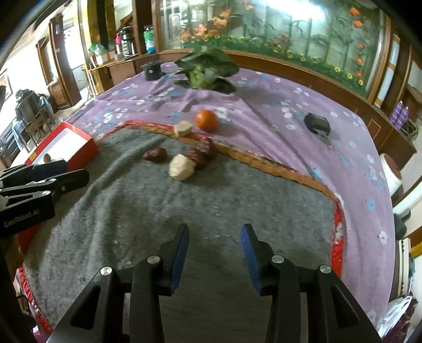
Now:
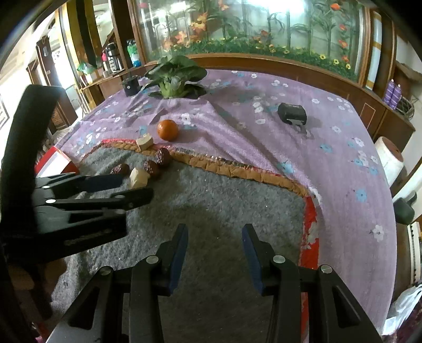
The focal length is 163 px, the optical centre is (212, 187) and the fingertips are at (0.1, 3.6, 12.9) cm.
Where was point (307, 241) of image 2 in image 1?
[335, 237]
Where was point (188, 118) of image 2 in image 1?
[225, 112]
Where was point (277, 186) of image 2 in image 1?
[314, 189]
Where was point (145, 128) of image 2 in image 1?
[179, 115]
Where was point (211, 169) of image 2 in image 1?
[257, 166]
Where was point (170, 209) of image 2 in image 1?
[218, 201]
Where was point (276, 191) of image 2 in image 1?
[313, 193]
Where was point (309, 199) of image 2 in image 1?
[337, 202]
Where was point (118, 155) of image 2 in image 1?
[149, 139]
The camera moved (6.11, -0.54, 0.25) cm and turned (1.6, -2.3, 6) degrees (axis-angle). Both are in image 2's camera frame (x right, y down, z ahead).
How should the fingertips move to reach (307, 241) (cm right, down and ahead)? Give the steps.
Match in image 1: (335, 237)
Lens distortion: too large to triangulate
Depth by eye ≈ 13.1 cm
Right of the camera ≈ 9.1 cm
Down from the camera ≈ 5.1 cm
Offset = (right, down, depth) − fingertips = (9.1, 5.1, 13.1) − (0.1, 3.6, 12.9) = (9.0, 1.5, 0.2) cm
Is that point where the fingertips would close? no
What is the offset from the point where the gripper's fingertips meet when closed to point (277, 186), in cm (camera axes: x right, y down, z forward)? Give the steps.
Match in image 1: (314, 189)
Lens distortion: too large to triangulate
Depth by eye ≈ 16.5 cm
Right of the camera ≈ 7.0 cm
Down from the camera ≈ -0.1 cm
Offset = (right, down, depth) − fingertips = (7.0, -0.1, 16.5) − (0.1, 3.6, 12.9) = (6.9, -3.7, 3.6) cm
Is that point where the fingertips would close? no
